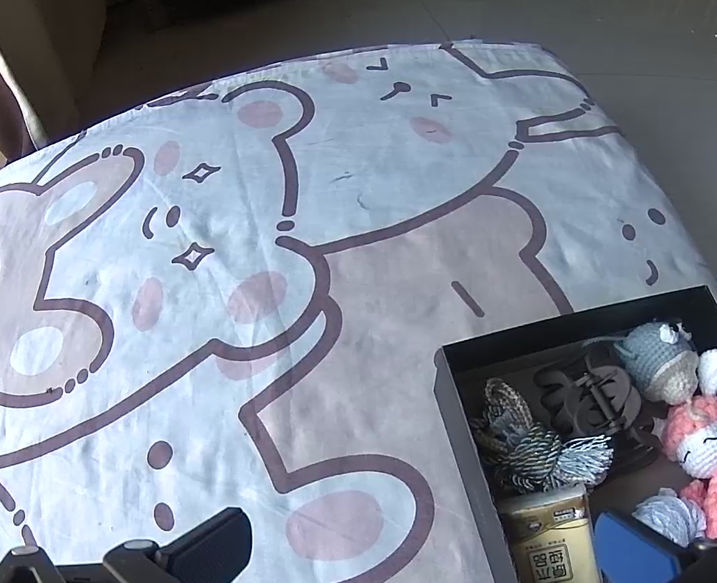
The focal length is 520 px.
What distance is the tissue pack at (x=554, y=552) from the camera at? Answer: 23.8 cm
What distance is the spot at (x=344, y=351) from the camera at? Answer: 36.4 cm
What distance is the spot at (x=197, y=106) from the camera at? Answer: 53.5 cm
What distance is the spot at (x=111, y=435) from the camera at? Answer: 34.6 cm
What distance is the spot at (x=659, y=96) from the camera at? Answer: 81.4 cm
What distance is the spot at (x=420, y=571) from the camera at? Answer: 28.1 cm
